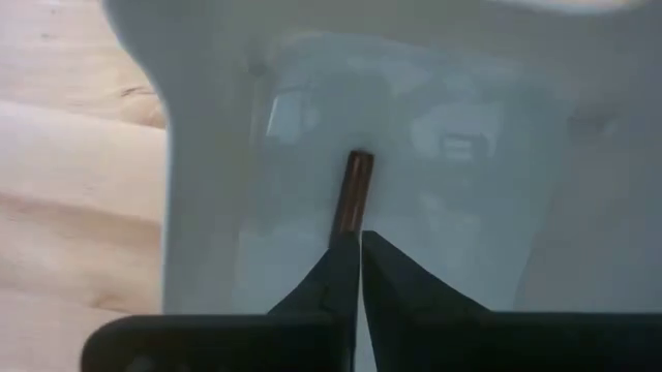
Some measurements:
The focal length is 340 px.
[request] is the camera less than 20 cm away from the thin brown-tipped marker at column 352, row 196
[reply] yep
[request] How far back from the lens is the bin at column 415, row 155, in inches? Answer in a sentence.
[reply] The bin at column 415, row 155 sits 5.4 in from the camera.
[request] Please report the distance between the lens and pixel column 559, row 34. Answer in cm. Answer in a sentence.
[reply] Pixel column 559, row 34 appears at a camera distance of 12.4 cm.
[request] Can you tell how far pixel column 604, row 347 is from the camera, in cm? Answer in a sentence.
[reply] From the viewpoint of this photo, pixel column 604, row 347 is 3.6 cm away.
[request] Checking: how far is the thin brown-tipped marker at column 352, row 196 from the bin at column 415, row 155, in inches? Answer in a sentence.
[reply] The thin brown-tipped marker at column 352, row 196 and the bin at column 415, row 155 sit about 1.2 in from each other.
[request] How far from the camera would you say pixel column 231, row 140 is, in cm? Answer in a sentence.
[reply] The camera is separated from pixel column 231, row 140 by 14.0 cm.
